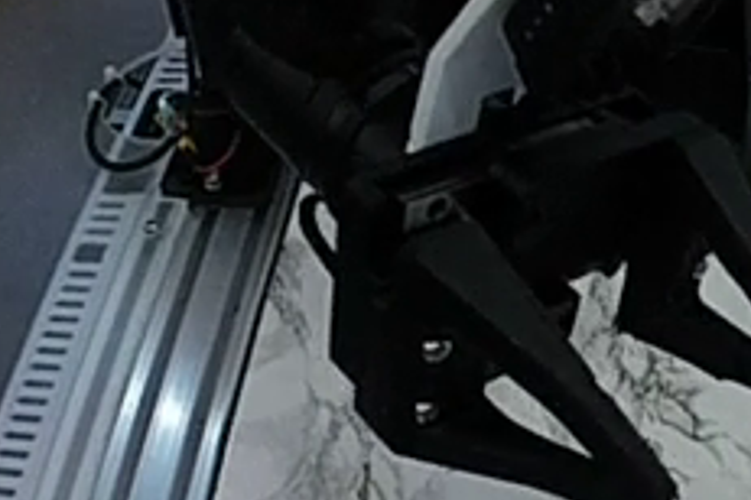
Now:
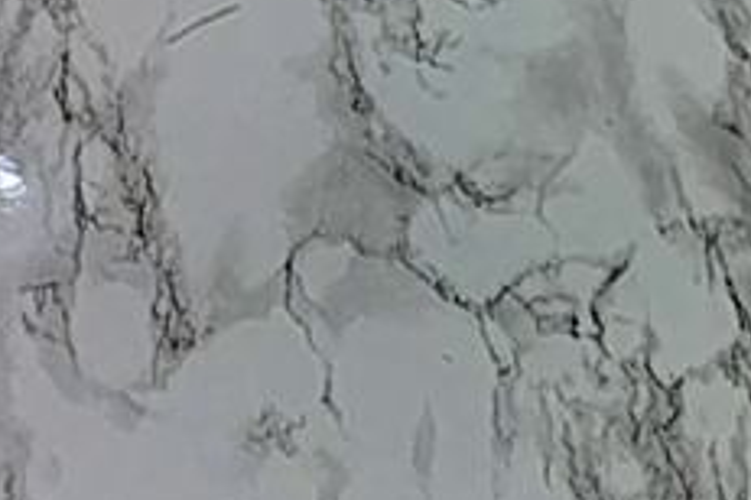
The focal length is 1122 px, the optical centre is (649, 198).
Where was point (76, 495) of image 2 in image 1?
out of view
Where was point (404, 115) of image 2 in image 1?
out of view
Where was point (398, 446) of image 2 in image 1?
out of view
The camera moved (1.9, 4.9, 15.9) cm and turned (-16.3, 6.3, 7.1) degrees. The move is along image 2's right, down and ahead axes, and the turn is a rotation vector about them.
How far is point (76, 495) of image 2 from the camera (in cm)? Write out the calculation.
Match in image 1: out of view, so can't triangulate
Depth ≈ 27.4 cm
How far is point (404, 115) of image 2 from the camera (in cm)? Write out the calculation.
Match in image 1: out of view, so can't triangulate
Depth ≈ 34.7 cm
